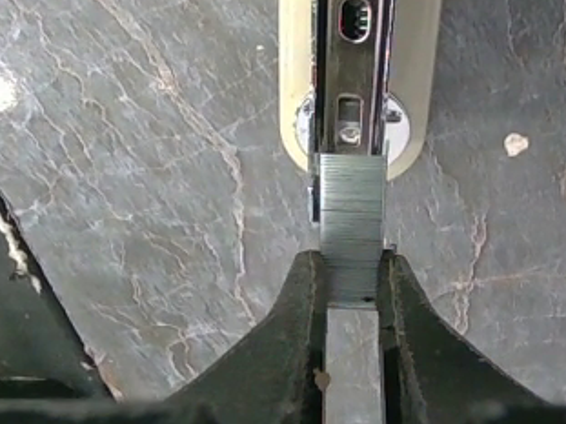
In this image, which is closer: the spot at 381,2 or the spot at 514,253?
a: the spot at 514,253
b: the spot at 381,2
b: the spot at 381,2
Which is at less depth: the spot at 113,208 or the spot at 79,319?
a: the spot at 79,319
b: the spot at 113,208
b: the spot at 113,208
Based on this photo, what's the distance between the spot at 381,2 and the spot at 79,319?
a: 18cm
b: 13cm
a: 18cm
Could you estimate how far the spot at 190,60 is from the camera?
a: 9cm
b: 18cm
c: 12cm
b: 18cm
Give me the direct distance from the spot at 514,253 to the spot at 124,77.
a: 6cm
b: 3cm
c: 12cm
c: 12cm
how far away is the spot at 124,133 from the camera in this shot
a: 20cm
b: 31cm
a: 20cm
